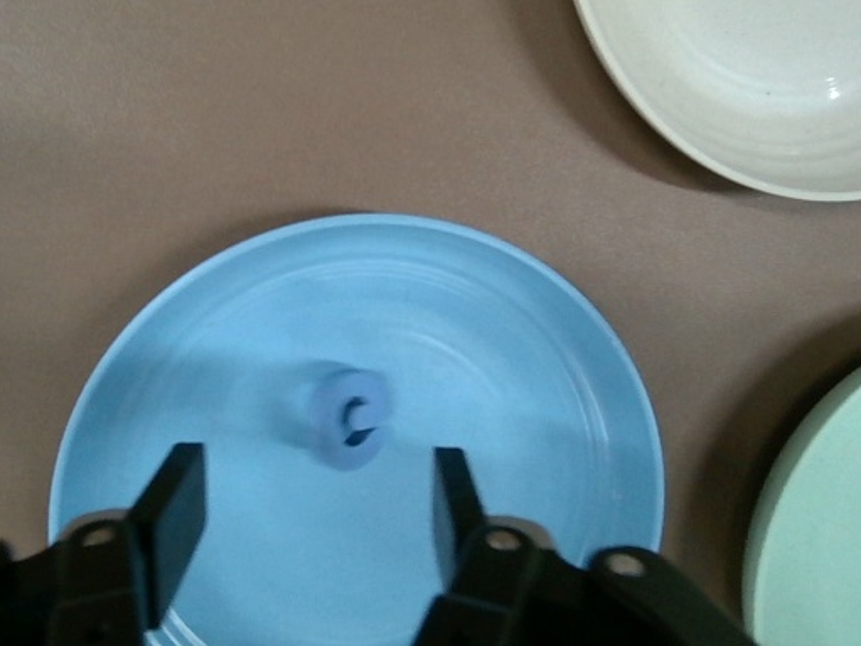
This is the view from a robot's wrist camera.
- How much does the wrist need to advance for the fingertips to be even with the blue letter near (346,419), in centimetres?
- About 5.8 cm.
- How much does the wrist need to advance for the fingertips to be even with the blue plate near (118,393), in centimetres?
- About 3.9 cm.
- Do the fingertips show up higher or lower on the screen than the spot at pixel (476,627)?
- Higher.
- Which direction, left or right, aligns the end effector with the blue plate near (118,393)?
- Left.
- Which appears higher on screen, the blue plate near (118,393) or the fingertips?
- The blue plate near (118,393).
